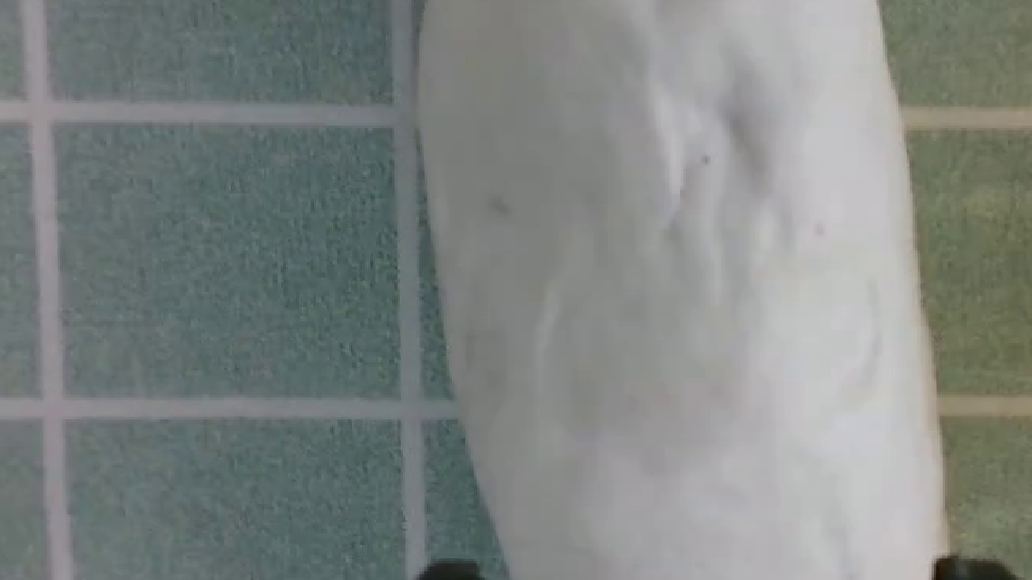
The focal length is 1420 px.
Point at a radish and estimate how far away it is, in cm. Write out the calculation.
Position in the image: (675, 250)
Edge pixels: (443, 305), (915, 246)
Apparent size = √((915 - 443)² + (305 - 246)²) = 476 px
Actual size ≈ 5.1 cm
Distance from the camera = focal length × actual size / apparent size = 1420 × 5.1 / 476 = 15.2 cm
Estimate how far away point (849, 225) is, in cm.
14.5
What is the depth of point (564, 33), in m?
0.14
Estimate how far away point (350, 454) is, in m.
0.20
